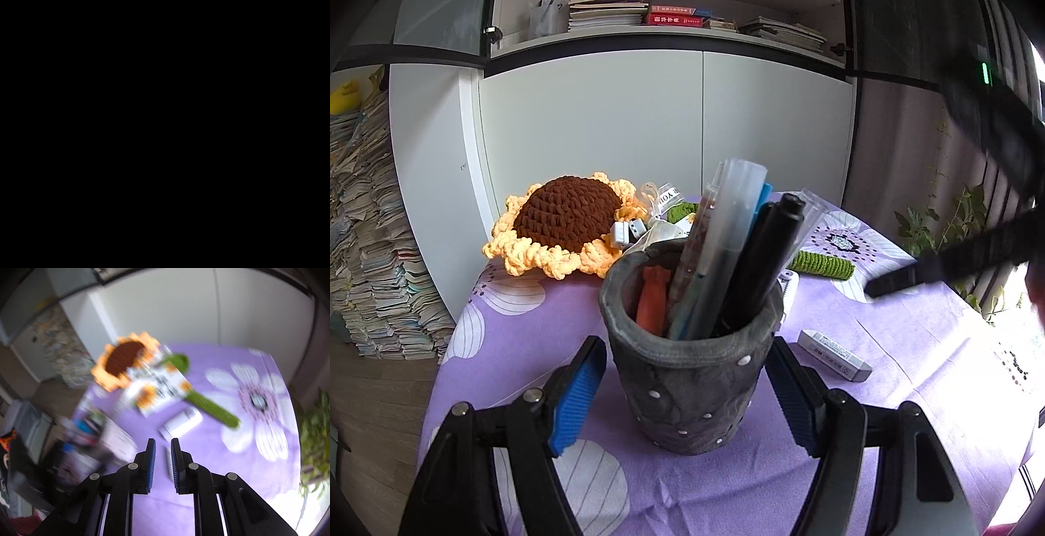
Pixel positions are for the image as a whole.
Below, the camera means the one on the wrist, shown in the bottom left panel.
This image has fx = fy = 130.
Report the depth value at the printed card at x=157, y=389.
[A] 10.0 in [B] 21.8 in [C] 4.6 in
[A]
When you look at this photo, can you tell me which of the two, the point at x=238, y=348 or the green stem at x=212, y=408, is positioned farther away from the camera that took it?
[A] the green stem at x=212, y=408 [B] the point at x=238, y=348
[B]
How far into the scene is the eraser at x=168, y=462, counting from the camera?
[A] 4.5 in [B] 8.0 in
[B]
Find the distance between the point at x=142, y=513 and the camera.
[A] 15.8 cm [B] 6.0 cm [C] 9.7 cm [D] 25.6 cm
[A]
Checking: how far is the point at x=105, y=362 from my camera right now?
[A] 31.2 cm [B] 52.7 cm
[A]
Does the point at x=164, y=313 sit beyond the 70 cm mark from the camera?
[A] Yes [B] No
[B]
